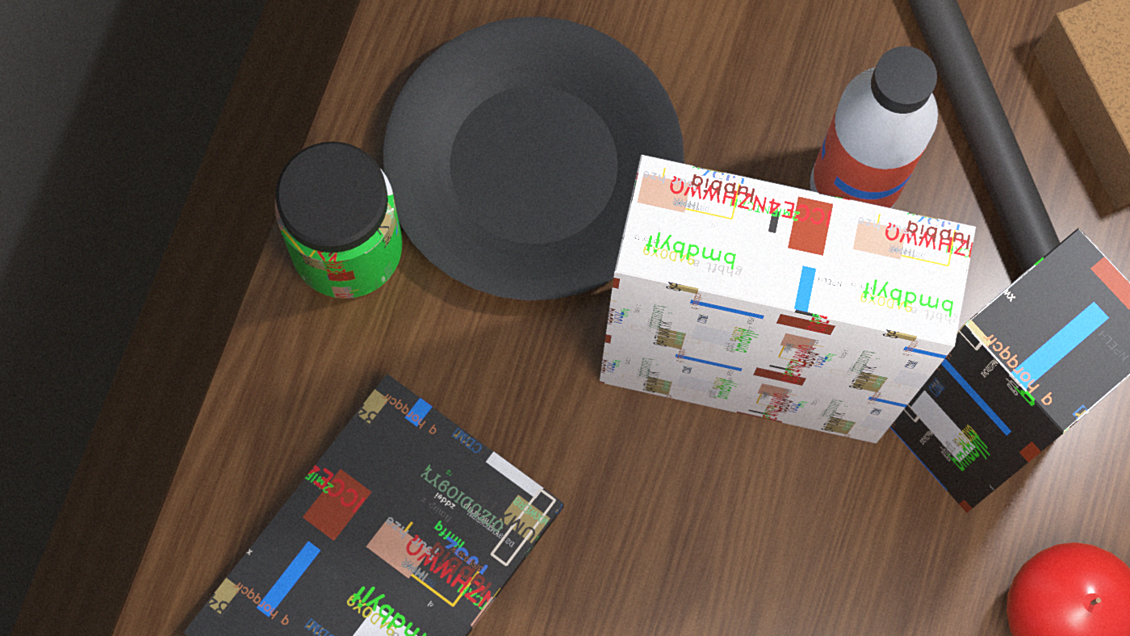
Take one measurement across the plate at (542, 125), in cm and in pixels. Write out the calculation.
Physical size: about 16.5 cm
Edges: (450, 276), (600, 32)
Size in the image = sqrt((600 - 450)^2 + (276 - 32)^2) = 286 px
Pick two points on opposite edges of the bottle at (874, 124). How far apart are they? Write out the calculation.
Physical size: about 4.8 cm
Edges: (837, 109), (927, 145)
Size in the image = sqrt((927 - 837)^2 + (145 - 109)^2) = 97 px
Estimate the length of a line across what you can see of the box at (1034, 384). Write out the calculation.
Physical size: about 6.4 cm
Edges: (975, 315), (1071, 426)
Size in the image = sqrt((1071 - 975)^2 + (426 - 315)^2) = 147 px
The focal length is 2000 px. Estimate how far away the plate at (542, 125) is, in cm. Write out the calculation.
Depth = focal length * physical size / size in the image = 2000 * 16.5 / 286 = 115.4 cm
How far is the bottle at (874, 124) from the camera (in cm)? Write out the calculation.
Depth = focal length * physical size / size in the image = 2000 * 4.8 / 97 = 99.0 cm
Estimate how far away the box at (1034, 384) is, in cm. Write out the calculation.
Depth = focal length * physical size / size in the image = 2000 * 6.4 / 147 = 87.1 cm
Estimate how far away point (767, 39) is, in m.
1.142
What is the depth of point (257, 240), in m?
1.754
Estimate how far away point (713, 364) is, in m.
0.998
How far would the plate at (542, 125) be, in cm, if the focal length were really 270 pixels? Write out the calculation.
Depth = focal length * physical size / size in the image = 270 * 16.5 / 286 = 15.6 cm
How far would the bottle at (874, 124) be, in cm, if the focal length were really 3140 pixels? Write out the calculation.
Depth = focal length * physical size / size in the image = 3140 * 4.8 / 97 = 155.4 cm
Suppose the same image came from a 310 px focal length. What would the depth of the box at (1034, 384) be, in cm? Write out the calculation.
Depth = focal length * physical size / size in the image = 310 * 6.4 / 147 = 13.5 cm
